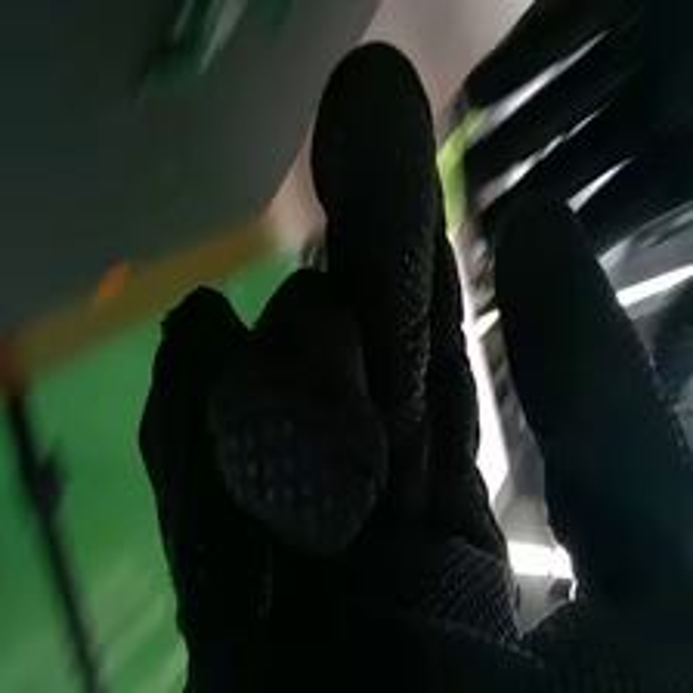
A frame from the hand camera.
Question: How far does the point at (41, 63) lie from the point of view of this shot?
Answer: approximately 4.8 inches

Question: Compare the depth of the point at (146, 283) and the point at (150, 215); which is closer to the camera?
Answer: the point at (150, 215)

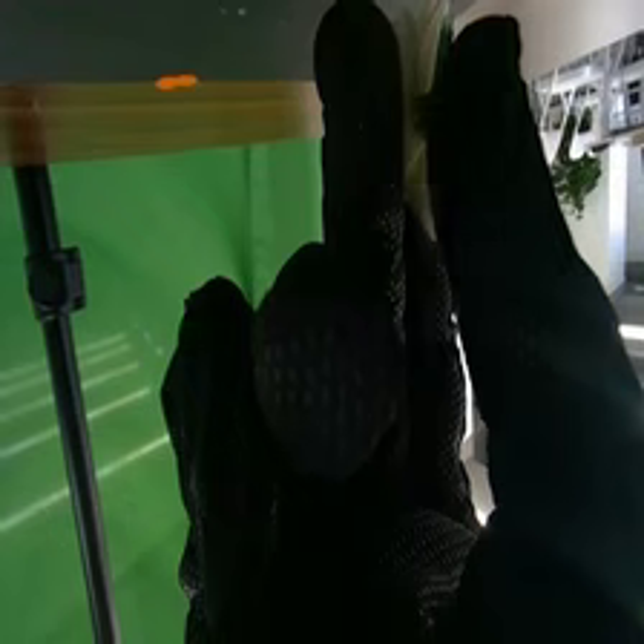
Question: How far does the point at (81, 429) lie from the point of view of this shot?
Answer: approximately 11.4 inches

